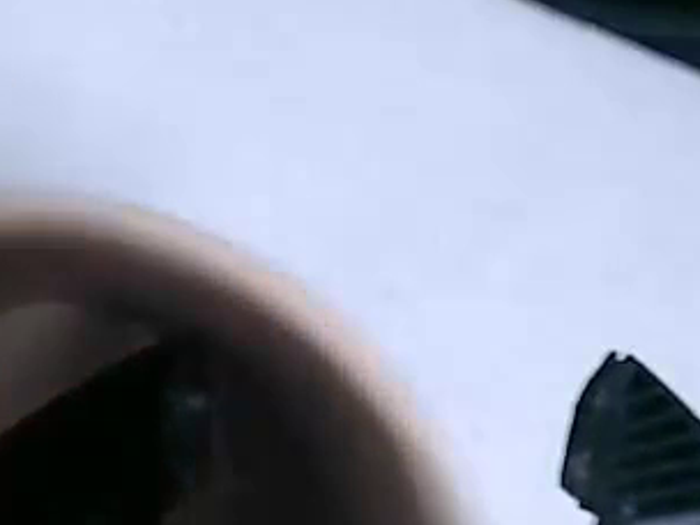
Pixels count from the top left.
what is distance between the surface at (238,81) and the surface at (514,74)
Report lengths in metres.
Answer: roughly 0.102 metres
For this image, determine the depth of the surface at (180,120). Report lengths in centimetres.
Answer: 36.1 centimetres.
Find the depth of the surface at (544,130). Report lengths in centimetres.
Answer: I'd say 37.8 centimetres.
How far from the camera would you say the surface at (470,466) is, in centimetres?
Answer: The camera is 32.4 centimetres from the surface at (470,466).
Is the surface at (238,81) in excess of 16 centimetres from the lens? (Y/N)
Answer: Y
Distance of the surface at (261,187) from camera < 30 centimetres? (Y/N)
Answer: N
